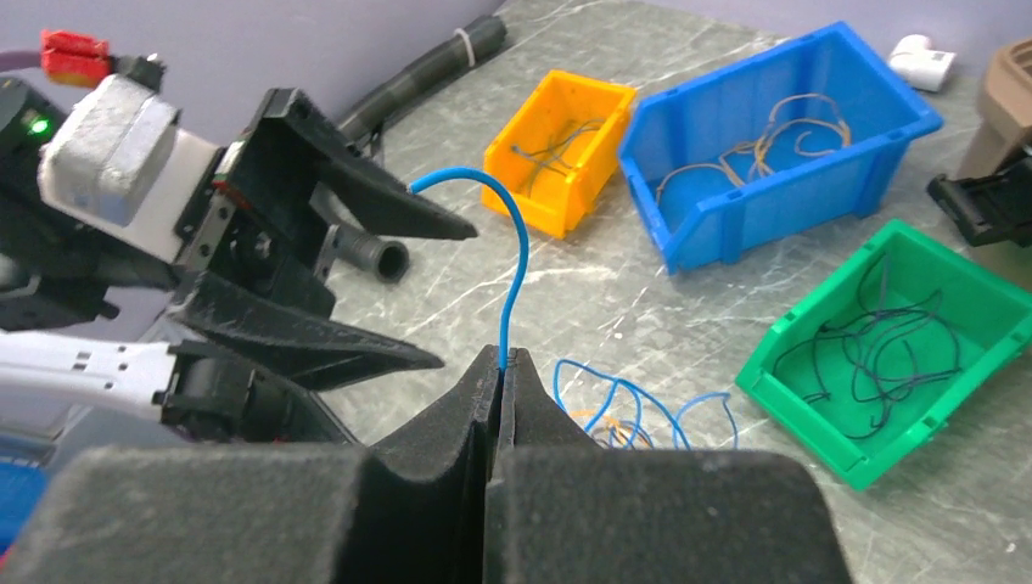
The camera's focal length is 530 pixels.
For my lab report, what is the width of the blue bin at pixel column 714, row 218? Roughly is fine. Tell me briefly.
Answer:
I'd say 0.18 m.
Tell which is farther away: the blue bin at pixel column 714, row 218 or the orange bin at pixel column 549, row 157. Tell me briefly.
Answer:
Farther: the orange bin
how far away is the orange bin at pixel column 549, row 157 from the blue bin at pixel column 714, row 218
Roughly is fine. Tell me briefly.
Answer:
They're about 0.27 m apart.
